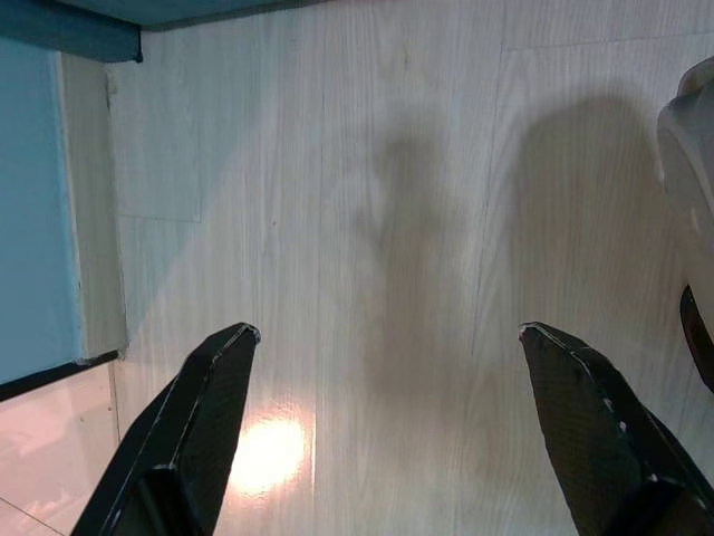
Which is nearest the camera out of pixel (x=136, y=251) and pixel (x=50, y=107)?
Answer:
pixel (x=50, y=107)
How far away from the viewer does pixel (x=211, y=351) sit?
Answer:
8.9 centimetres
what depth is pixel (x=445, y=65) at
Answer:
42.0 centimetres
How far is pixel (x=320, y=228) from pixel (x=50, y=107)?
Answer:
37.2 centimetres
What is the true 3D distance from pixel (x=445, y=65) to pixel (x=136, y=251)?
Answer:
48.6 centimetres
